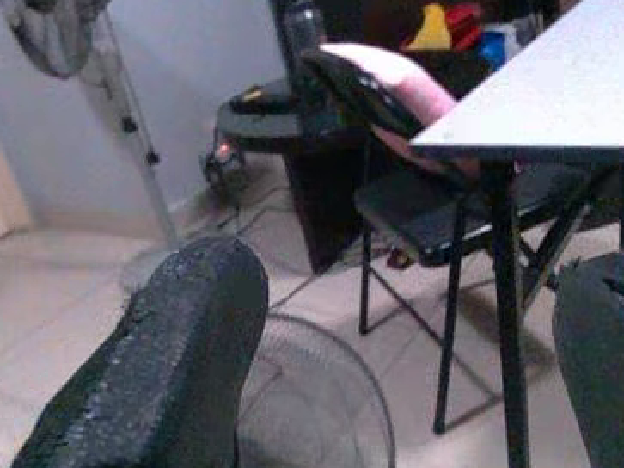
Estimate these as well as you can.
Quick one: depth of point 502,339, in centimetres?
~77.9 centimetres

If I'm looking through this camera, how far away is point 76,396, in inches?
~2.6 inches

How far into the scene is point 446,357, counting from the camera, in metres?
~1.171 metres

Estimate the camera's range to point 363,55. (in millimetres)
~1148 millimetres

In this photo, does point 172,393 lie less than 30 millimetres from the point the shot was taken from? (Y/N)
N

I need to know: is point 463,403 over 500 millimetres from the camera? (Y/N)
Y

